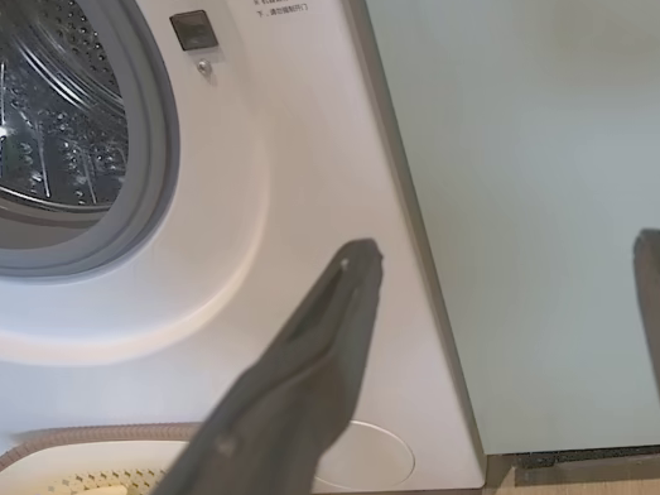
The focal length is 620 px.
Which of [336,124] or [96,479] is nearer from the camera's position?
[336,124]

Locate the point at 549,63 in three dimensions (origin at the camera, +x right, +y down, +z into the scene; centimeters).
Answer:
(11.7, -10.0, 31.8)

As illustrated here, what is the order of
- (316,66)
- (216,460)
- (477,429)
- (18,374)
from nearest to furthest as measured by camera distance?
(216,460)
(316,66)
(477,429)
(18,374)

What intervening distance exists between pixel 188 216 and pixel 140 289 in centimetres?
9.4

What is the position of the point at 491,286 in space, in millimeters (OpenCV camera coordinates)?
(110, 29, 428)

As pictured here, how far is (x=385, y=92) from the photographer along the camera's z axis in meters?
0.366

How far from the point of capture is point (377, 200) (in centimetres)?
40.4

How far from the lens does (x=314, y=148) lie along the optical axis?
392 mm

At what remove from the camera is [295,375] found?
8.3 centimetres

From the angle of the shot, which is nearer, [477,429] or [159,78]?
[159,78]

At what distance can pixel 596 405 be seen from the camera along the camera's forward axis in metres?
0.482

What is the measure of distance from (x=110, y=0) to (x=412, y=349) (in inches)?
12.02

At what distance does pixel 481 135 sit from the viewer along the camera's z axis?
0.357 m

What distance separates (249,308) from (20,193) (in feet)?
0.821

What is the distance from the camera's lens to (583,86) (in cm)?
32.1

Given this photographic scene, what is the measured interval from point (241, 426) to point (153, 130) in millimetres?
387

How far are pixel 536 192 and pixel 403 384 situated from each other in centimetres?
21.2

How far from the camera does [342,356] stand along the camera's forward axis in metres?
0.088

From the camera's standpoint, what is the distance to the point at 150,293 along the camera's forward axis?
1.777ft

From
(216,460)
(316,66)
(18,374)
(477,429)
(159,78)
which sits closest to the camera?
(216,460)

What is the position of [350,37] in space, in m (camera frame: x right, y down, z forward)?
(0.009, -0.114, 0.339)

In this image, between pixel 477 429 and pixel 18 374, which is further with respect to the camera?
pixel 18 374

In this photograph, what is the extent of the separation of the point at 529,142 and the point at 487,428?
0.908 feet
